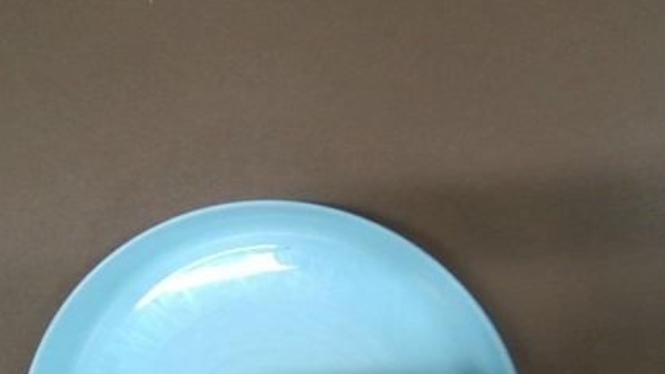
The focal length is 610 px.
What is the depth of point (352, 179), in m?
0.231
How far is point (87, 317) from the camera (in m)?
0.224
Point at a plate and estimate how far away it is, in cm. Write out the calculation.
Pixel: (290, 324)
Edges: (34, 360), (508, 356)
Size in pixels = √((508 - 34)² + (360 - 356)²) = 474 px
Real size ≈ 17.0 cm
Depth = focal length × real size / size in pixels = 610 × 17.0 / 474 = 21.9 cm
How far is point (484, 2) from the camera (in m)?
0.227
